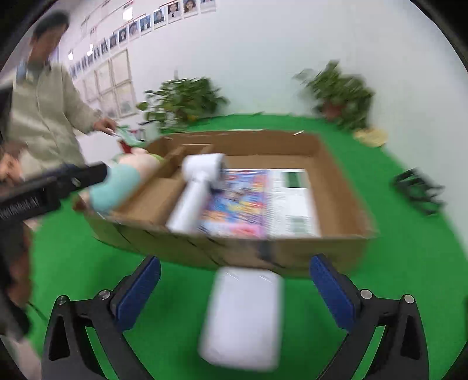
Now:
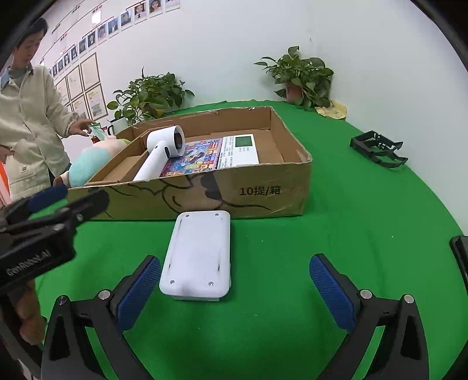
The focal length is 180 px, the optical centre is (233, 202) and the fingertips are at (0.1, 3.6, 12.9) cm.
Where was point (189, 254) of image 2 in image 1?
[235, 324]
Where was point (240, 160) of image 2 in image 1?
[292, 209]
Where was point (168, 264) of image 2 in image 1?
[214, 333]
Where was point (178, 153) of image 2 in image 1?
[218, 186]
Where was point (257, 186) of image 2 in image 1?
[314, 254]
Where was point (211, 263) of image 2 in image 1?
[258, 336]
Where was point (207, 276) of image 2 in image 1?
[253, 350]
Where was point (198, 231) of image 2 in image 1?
[245, 299]
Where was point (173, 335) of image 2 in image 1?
out of view
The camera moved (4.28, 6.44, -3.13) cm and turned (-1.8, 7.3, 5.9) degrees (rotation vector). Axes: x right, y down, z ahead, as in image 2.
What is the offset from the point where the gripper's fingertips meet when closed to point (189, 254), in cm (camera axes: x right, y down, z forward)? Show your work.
Match in image 1: (235, 324)
Lens distortion: too large to triangulate
Depth by eye ≈ 19.2 cm
Right of the camera ≈ -5.0 cm
Down from the camera ≈ 5.8 cm
From the fingertips = (right, down, depth) − fingertips = (-5.0, 5.8, 19.2) − (0.1, 3.6, 12.9) = (-5.1, 2.2, 6.3) cm
If I closed now, would that point be between the fingertips? no
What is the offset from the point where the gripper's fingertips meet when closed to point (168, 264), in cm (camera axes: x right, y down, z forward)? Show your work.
Match in image 1: (214, 333)
Lens distortion: too large to triangulate
Depth by eye ≈ 18.3 cm
Right of the camera ≈ -7.2 cm
Down from the camera ≈ 6.8 cm
From the fingertips = (right, down, depth) − fingertips = (-7.2, 6.8, 18.3) − (0.1, 3.6, 12.9) = (-7.3, 3.2, 5.4) cm
If I closed now, would that point be between the fingertips? no
